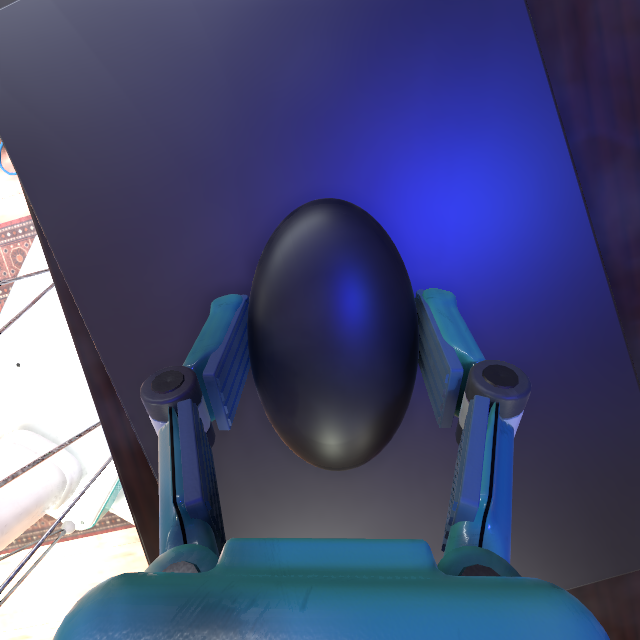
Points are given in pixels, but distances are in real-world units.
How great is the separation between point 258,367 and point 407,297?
5.6cm

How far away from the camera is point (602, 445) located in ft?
0.55

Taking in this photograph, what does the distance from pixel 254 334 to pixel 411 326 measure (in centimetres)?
5.3

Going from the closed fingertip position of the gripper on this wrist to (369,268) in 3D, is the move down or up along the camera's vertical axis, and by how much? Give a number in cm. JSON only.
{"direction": "up", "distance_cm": 2.2}

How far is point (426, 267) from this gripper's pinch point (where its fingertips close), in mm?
57

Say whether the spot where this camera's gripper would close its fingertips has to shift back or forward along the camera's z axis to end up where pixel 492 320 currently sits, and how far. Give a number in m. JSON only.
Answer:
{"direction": "forward", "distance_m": 0.028}

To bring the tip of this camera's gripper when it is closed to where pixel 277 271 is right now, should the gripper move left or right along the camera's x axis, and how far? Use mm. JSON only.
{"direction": "left", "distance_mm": 18}

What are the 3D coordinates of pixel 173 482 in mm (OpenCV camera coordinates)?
(-30, 33, 78)

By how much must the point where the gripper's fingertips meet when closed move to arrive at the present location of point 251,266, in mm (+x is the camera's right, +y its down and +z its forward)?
(-35, -29, 30)

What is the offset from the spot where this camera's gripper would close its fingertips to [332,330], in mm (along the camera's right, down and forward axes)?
(-1, -2, -17)

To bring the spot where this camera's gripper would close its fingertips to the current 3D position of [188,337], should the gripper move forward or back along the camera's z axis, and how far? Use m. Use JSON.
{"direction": "forward", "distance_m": 0.036}

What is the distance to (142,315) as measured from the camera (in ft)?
0.56

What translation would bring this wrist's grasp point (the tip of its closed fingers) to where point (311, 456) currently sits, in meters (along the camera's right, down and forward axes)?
(-0.007, 0.043, -0.003)

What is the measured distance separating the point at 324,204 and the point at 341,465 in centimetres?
9.1

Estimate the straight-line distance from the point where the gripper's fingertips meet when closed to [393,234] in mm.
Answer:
56

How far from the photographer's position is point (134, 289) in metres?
0.17

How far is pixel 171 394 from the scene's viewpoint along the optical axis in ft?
0.32

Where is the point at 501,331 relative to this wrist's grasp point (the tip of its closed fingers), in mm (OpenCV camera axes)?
(75, -1, 28)

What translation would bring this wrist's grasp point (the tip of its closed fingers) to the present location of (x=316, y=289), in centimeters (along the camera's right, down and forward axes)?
(-0.6, -1.5, -1.7)

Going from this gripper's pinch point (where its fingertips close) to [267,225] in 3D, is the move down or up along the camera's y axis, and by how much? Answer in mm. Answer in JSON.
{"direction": "up", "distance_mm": 47}
